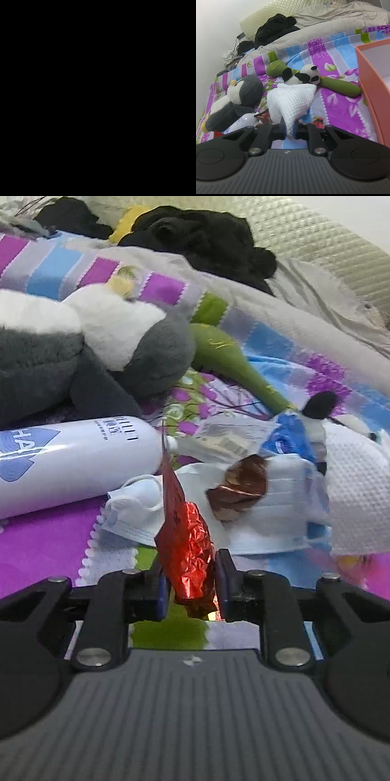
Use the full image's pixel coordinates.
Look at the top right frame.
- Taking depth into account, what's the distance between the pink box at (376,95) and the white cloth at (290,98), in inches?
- I'd say 5.6in.
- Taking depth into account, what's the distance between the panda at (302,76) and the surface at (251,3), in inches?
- I'd say 74.8in.
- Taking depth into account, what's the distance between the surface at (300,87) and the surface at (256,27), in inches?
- I'd say 72.1in.
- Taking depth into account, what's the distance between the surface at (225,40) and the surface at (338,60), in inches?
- I'd say 84.2in.
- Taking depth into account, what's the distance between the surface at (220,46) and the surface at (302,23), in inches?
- I'd say 61.3in.
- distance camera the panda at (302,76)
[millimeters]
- It's roughly 296mm from the lens.
